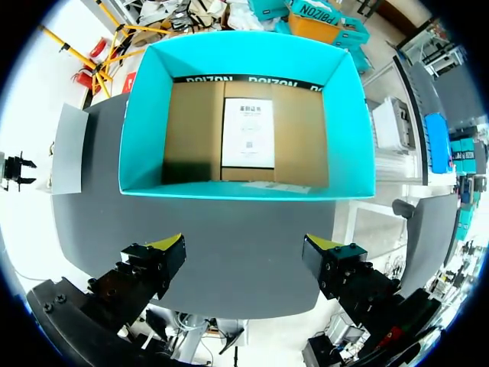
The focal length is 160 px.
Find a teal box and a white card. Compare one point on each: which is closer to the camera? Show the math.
Teal box: pixel (245, 53), depth ≈ 24.5 cm
White card: pixel (248, 139), depth ≈ 34.7 cm
Depths: 24.5 < 34.7
Closer to the camera: teal box
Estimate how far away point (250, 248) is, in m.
0.352
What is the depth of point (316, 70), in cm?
26.6
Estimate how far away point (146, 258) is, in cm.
6.1
